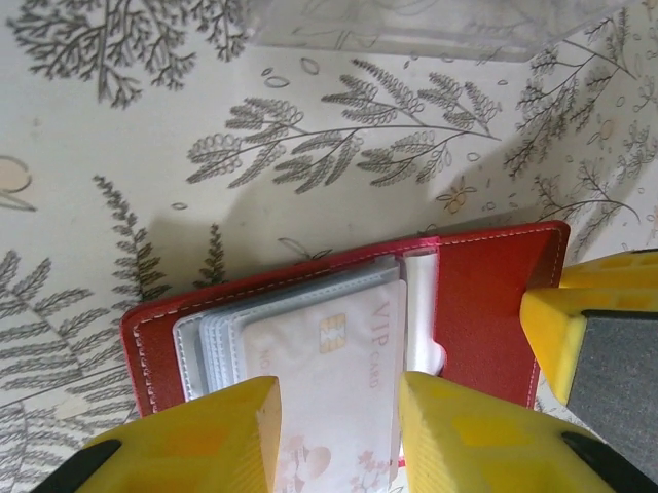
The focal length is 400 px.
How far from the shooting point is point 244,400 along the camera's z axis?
0.078 meters

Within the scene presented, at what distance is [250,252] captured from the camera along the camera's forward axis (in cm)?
11.1

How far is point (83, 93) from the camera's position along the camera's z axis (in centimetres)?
8.2

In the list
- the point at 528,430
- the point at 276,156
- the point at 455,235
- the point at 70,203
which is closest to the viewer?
the point at 528,430

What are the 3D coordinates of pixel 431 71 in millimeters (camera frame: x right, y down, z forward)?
(31, -55, 123)

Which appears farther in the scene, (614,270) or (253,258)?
(614,270)

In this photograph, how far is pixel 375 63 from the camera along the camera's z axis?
11.3cm

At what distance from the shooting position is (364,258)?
0.418 ft

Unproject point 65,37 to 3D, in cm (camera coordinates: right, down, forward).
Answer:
(-5.2, -4.1, 7.8)

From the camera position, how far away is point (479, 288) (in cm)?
15.3

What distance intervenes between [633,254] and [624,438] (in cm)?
7.4

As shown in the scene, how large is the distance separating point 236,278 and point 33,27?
0.069 m

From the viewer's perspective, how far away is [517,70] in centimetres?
14.2

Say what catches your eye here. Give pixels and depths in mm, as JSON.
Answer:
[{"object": "pale credit card", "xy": [329, 344], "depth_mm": 117}]

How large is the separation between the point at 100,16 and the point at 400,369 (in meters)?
0.128

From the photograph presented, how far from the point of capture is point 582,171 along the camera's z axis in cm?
18.2

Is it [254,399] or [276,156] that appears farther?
[276,156]

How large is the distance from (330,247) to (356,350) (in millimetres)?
33
